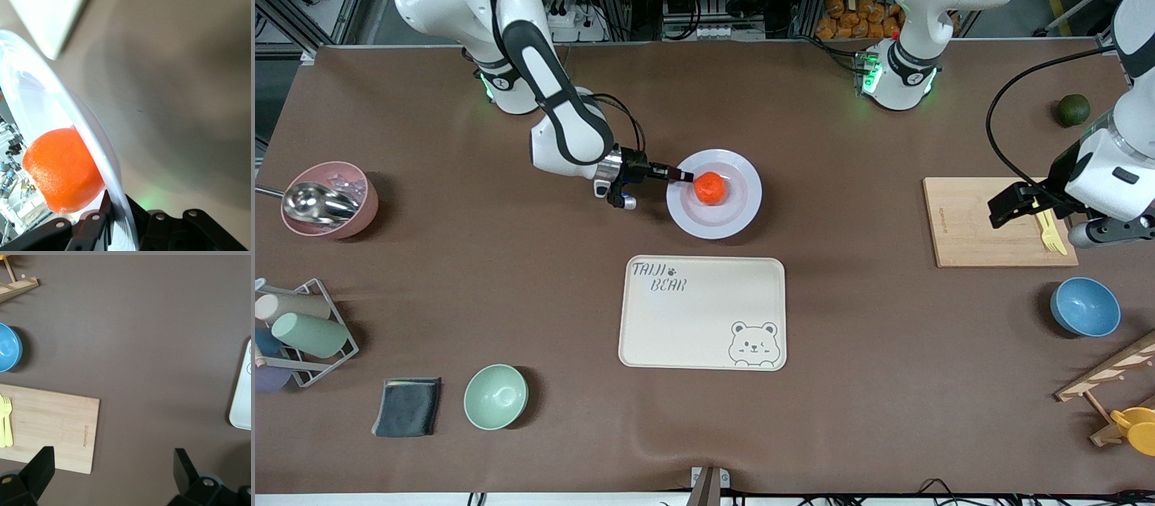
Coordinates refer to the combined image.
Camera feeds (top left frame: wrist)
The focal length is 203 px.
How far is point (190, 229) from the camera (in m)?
0.102
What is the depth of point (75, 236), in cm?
9.4
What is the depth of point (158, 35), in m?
0.166
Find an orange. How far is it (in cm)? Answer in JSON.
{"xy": [60, 170], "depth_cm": 13.4}
